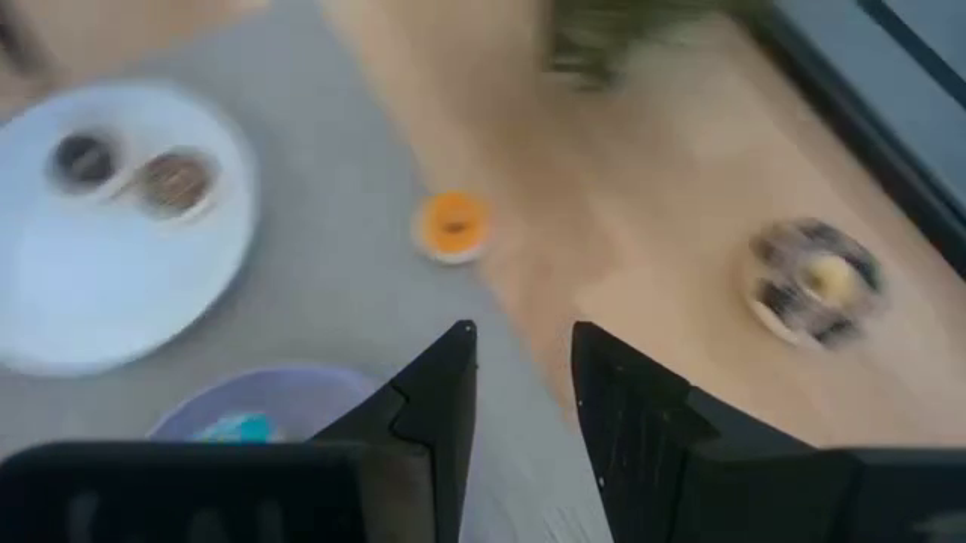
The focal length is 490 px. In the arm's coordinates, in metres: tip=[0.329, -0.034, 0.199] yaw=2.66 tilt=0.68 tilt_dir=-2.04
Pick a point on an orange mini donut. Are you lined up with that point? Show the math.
Orange mini donut: pixel (450, 225)
Spot straight below the gripper: (504, 408)
Offset right in the picture ≈ -0.035 m
Offset up in the picture ≈ 0.117 m
Picture right, in the arm's axes = (cos(yaw), sin(yaw)) = (cos(2.66), sin(2.66)) = (-0.886, 0.463)
Picture up, in the arm's axes = (-sin(yaw), cos(yaw)) = (-0.463, -0.886)
Move = offset right · picture right + offset up · picture up = -0.035 · (-0.886, 0.463) + 0.117 · (-0.463, -0.886) = (-0.023, -0.120) m
Goal = tip + move = (0.329, -0.034) + (-0.023, -0.120) = (0.306, -0.154) m
Distance to move = √((-0.023)² + (-0.120)²) = 0.122 m
Lined up (within 0.02 m)? 0.122 ≥ 0.02, so no
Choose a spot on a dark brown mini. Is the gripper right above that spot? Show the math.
Dark brown mini: pixel (83, 157)
Spot straight below the gripper: (504, 408)
Offset right in the picture ≈ -0.286 m
Offset up in the picture ≈ 0.161 m
Picture right, in the arm's axes = (cos(yaw), sin(yaw)) = (cos(2.66), sin(2.66)) = (-0.886, 0.463)
Picture up, in the arm's axes = (-sin(yaw), cos(yaw)) = (-0.463, -0.886)
Move = offset right · picture right + offset up · picture up = -0.286 · (-0.886, 0.463) + 0.161 · (-0.463, -0.886) = (0.179, -0.275) m
Goal = tip + move = (0.329, -0.034) + (0.179, -0.275) = (0.508, -0.309) m
Distance to move = √(0.179² + (-0.275)²) = 0.328 m
Lined up (within 0.02 m)? 0.328 ≥ 0.02, so no
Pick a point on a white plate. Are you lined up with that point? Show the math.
White plate: pixel (91, 287)
Spot straight below the gripper: (504, 408)
Offset right in the picture ≈ -0.275 m
Offset up in the picture ≈ 0.075 m
Picture right, in the arm's axes = (cos(yaw), sin(yaw)) = (cos(2.66), sin(2.66)) = (-0.886, 0.463)
Picture up, in the arm's axes = (-sin(yaw), cos(yaw)) = (-0.463, -0.886)
Move = offset right · picture right + offset up · picture up = -0.275 · (-0.886, 0.463) + 0.075 · (-0.463, -0.886) = (0.209, -0.194) m
Goal = tip + move = (0.329, -0.034) + (0.209, -0.194) = (0.538, -0.228) m
Distance to move = √(0.209² + (-0.194)²) = 0.285 m
Lined up (within 0.02 m)? 0.285 ≥ 0.02, so no
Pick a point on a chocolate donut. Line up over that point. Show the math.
Chocolate donut: pixel (815, 279)
Spot straight below the gripper: (504, 408)
Offset right in the picture ≈ 0.202 m
Offset up in the picture ≈ 0.080 m
Picture right, in the arm's axes = (cos(yaw), sin(yaw)) = (cos(2.66), sin(2.66)) = (-0.886, 0.463)
Picture up, in the arm's axes = (-sin(yaw), cos(yaw)) = (-0.463, -0.886)
Move = offset right · picture right + offset up · picture up = 0.202 · (-0.886, 0.463) + 0.080 · (-0.463, -0.886) = (-0.216, 0.023) m
Goal = tip + move = (0.329, -0.034) + (-0.216, 0.023) = (0.113, -0.011) m
Distance to move = √((-0.216)² + 0.023²) = 0.217 m
Lined up to begin with (within 0.02 m)? 0.217 ≥ 0.02, so no
